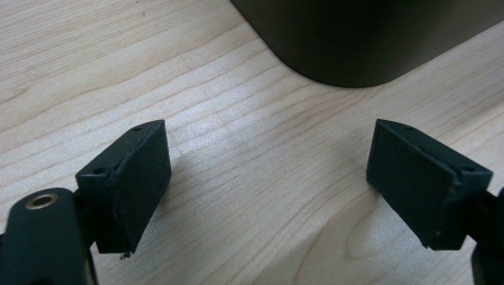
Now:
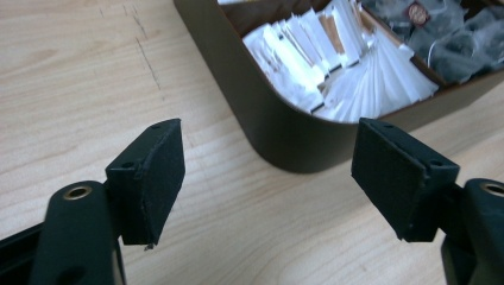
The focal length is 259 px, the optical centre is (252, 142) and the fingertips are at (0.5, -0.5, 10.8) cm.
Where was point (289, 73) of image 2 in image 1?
out of view
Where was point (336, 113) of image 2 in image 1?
out of view
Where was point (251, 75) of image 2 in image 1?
out of view
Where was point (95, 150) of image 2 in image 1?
[53, 91]
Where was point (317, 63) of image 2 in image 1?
out of view
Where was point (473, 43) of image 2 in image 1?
out of view
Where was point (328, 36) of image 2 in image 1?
out of view
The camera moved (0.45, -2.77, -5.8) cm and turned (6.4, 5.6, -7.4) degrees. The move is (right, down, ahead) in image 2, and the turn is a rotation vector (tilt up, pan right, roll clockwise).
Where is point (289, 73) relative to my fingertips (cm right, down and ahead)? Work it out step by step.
Same point in image 1: out of view, so can't triangulate
Depth ~ 17.5 cm
Right of the camera = (x - centre x) * depth / focal length = (289 - 252) * 17.5 / 259 = 2.5 cm
Down from the camera = (y - centre y) * depth / focal length = (73 - 142) * 17.5 / 259 = -4.7 cm
From the fingertips = (right, down, depth) - fingertips = (2.5, -4.7, 17.5) - (0.5, -0.5, 10.8) = (2.0, -4.2, 6.7) cm
If I closed now, would that point be between the fingertips? no
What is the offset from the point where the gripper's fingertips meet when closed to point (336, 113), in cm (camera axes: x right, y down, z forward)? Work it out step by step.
Same point in image 1: out of view, so can't triangulate
Depth ~ 16.0 cm
Right of the camera = (x - centre x) * depth / focal length = (336 - 252) * 16.0 / 259 = 5.2 cm
Down from the camera = (y - centre y) * depth / focal length = (113 - 142) * 16.0 / 259 = -1.8 cm
From the fingertips = (right, down, depth) - fingertips = (5.2, -1.8, 16.0) - (0.5, -0.5, 10.8) = (4.7, -1.3, 5.2) cm
If I closed now, would that point be between the fingertips? no
